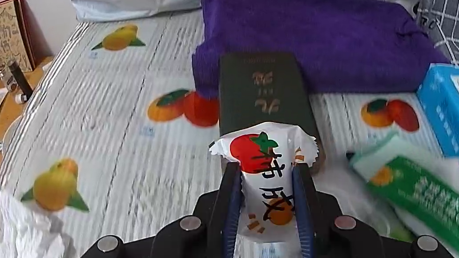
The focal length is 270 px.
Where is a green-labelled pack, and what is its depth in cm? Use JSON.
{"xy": [431, 198], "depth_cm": 17.8}
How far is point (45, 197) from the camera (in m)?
0.197
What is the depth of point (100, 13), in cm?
38.2
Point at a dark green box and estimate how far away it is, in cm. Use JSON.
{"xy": [262, 91], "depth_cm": 23.4}
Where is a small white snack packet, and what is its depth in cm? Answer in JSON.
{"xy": [266, 175], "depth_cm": 11.2}
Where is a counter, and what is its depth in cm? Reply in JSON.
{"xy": [106, 113], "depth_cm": 27.7}
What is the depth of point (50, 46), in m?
0.584
